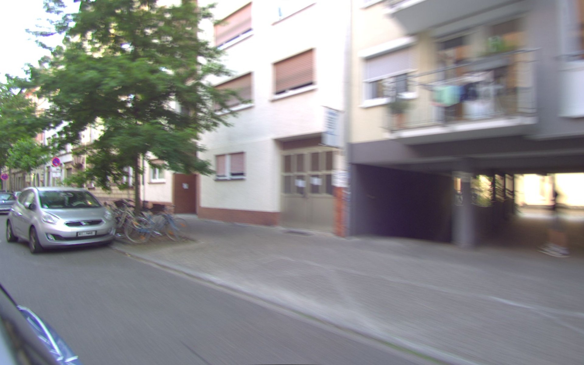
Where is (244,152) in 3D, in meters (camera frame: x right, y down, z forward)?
(-1.70, -1.12, 12.03)

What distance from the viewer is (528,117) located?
5.13 meters

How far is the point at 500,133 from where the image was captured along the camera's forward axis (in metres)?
6.34

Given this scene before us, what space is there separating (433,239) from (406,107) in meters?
9.71

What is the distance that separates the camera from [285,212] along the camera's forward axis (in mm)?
10933

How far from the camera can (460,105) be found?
766 cm

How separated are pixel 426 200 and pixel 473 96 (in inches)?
321

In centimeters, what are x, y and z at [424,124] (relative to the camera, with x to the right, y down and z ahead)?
(335, -135, 742)

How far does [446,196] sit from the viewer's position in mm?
16202

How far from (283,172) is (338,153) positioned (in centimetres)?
265

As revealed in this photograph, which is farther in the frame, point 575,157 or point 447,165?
point 447,165

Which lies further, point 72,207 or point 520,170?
point 520,170

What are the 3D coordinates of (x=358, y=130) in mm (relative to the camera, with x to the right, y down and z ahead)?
(2019, -1398, 8641)

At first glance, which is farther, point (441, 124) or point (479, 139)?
point (479, 139)

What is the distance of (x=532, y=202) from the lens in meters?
22.7

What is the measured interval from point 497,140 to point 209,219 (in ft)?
35.7

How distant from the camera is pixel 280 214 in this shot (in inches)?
435

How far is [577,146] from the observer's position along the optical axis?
5.63m

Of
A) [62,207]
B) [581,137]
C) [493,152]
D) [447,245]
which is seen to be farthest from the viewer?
[447,245]

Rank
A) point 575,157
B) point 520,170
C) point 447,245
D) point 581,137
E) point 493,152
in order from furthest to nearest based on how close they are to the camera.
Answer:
point 447,245
point 520,170
point 575,157
point 493,152
point 581,137

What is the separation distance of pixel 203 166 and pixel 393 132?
6.21 metres

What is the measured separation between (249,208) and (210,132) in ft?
13.4

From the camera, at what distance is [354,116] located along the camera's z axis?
8699 mm
